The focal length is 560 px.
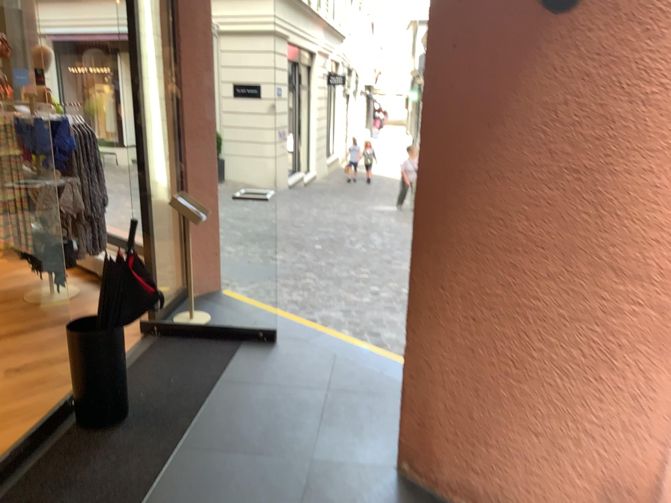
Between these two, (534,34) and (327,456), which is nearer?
(534,34)

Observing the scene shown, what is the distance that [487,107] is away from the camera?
72.0 inches

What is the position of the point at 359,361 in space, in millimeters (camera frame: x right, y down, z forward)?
(171, 644, 3287)

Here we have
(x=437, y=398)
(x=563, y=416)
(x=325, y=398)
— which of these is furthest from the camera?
(x=325, y=398)

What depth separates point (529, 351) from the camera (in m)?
1.89

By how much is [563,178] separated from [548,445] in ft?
2.96

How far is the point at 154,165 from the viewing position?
4.19m

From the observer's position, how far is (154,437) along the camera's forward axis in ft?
8.24

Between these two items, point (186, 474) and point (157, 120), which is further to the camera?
point (157, 120)

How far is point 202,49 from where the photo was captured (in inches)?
158

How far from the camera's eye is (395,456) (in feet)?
8.02

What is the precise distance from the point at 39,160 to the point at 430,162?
2991 mm

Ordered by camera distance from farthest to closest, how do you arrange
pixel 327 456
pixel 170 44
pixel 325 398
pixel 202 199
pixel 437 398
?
1. pixel 202 199
2. pixel 170 44
3. pixel 325 398
4. pixel 327 456
5. pixel 437 398

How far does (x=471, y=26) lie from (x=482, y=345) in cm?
109

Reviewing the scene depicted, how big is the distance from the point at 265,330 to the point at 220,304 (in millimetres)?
586

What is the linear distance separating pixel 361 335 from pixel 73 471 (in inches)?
80.6

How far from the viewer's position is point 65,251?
4.22 meters

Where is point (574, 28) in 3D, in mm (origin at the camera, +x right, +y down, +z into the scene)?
(694, -634, 1595)

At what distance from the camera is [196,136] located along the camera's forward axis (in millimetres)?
4148

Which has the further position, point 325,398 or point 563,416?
point 325,398

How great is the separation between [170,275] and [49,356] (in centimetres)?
112

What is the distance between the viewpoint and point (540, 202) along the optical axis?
1.76 metres

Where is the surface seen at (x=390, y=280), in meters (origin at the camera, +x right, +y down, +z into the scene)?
(0.53, 0.25, 4.90)
